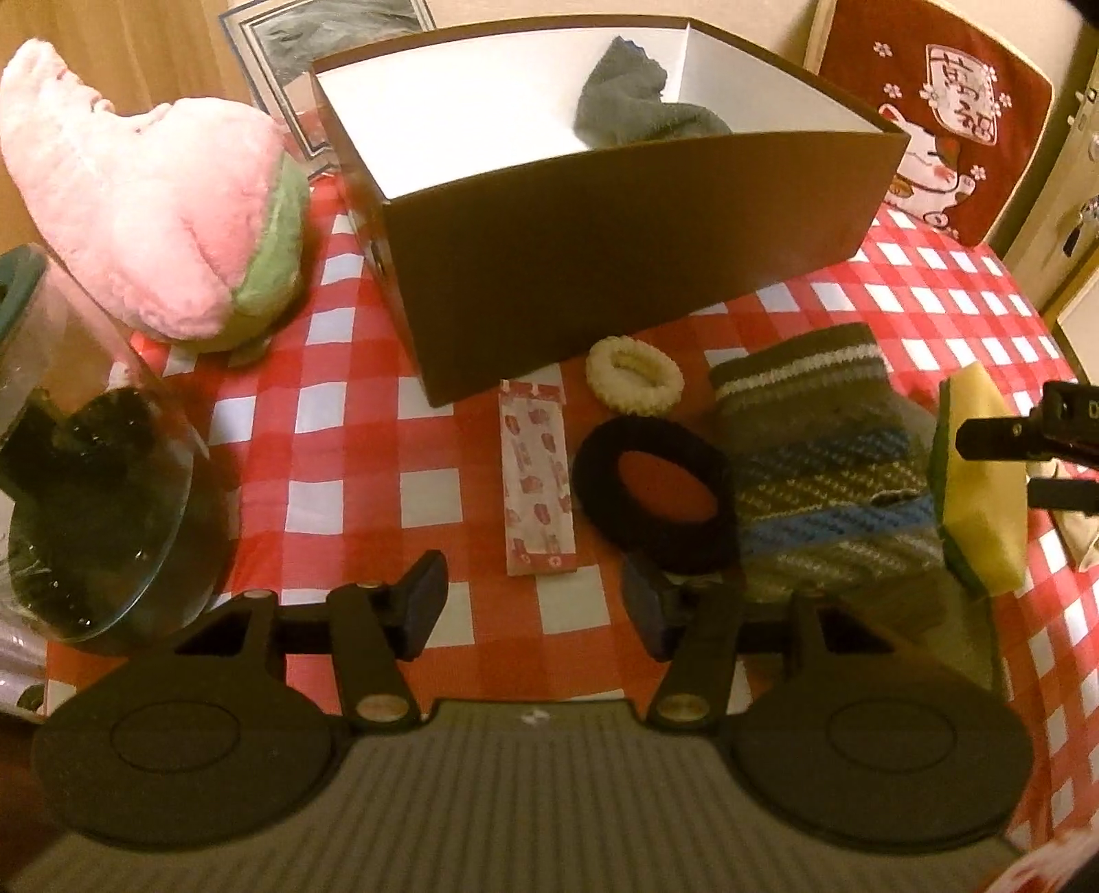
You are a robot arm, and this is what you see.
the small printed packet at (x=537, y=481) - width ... 30 mm
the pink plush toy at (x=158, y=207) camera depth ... 166 mm
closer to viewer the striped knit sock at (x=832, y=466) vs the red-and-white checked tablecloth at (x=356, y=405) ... The striped knit sock
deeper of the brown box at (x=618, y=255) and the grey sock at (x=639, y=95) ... The grey sock
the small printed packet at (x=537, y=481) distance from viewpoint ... 222 mm
